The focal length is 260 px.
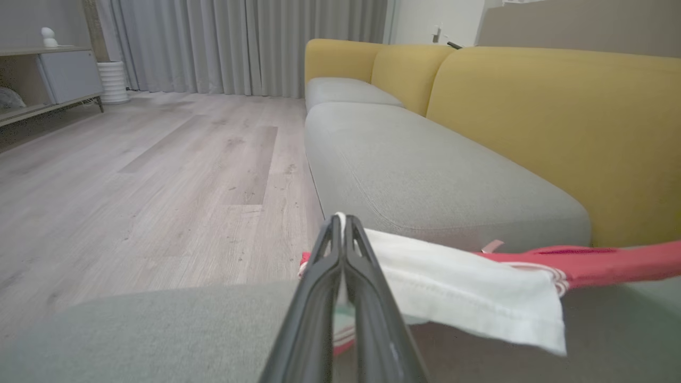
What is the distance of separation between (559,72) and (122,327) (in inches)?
43.16

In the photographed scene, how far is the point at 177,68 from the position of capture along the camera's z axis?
9.651ft

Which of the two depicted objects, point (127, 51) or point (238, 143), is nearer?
point (238, 143)

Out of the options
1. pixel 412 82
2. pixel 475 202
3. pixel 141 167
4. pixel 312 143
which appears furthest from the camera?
pixel 412 82

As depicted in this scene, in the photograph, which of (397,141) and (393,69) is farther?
(393,69)

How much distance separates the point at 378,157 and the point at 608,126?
55.6 cm

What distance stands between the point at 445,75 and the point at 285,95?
2440 mm

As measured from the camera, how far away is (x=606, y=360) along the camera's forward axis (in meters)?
0.219

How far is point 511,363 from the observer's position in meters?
0.217

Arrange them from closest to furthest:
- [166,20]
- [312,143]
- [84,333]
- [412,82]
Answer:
[84,333] → [312,143] → [412,82] → [166,20]

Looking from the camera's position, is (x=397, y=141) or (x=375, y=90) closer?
(x=397, y=141)

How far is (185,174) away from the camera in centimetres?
126.8

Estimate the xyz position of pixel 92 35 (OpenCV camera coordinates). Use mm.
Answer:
(-2158, -1458, 2127)

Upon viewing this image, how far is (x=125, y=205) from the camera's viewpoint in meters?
1.008

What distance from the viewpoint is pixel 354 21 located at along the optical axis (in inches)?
117.27

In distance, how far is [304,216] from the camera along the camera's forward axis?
41.42 inches

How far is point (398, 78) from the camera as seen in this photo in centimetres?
183.0

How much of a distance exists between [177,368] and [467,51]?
149.0cm

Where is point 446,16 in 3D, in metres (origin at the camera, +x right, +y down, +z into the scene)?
(0.754, -1.318, 1.795)

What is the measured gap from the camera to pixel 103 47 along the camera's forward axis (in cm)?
221.1

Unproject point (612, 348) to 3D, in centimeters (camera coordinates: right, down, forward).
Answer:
(26.0, 14.0, 23.0)

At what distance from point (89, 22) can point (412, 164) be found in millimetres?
3093

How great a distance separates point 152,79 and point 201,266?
3.238 m
